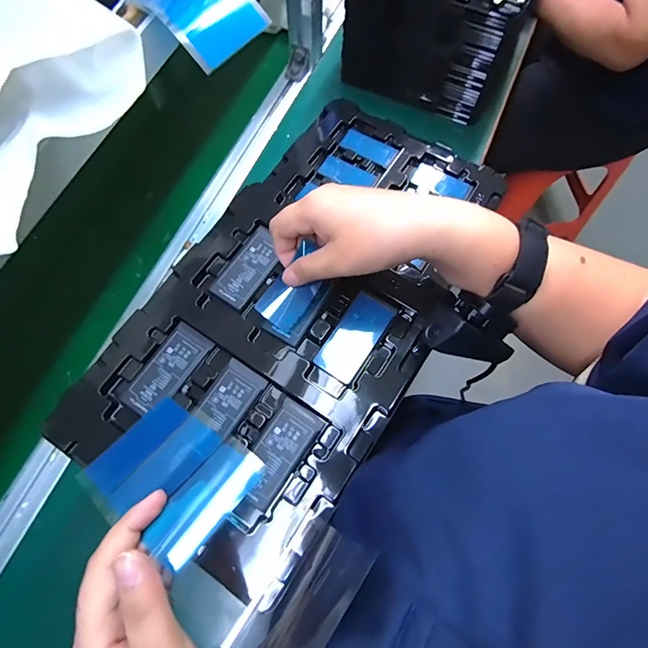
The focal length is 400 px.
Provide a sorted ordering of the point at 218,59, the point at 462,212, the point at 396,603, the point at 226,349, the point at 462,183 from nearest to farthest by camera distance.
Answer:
1. the point at 396,603
2. the point at 462,212
3. the point at 226,349
4. the point at 218,59
5. the point at 462,183

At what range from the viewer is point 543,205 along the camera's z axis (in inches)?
57.78

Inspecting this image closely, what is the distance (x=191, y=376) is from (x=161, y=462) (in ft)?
0.223

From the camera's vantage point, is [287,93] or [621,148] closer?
[287,93]

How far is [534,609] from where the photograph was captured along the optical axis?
133 millimetres

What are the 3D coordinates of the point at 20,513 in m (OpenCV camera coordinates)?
(-0.330, 0.206, 0.431)

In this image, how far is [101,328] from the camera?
51.5 centimetres

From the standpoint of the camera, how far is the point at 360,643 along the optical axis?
165mm

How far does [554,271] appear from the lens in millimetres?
266

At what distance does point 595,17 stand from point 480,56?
12.82 inches

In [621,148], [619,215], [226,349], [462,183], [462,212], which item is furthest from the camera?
[619,215]

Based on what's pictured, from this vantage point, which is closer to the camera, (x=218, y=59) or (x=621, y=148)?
(x=218, y=59)

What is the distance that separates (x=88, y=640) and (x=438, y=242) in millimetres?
287

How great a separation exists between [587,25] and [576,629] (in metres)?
0.875

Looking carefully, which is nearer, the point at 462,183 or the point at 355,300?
the point at 355,300

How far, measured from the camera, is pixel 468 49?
1.664 feet

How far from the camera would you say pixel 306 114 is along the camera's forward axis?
604mm

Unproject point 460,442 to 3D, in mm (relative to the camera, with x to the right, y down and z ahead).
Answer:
(65, 57, 190)

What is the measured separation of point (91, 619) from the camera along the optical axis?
19.9 centimetres

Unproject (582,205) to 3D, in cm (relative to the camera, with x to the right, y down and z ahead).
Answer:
(90.0, -41.5, 138.1)

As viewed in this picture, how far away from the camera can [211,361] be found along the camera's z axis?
0.321 m

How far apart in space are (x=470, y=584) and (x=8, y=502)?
500mm

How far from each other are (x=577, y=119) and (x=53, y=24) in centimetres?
100.6
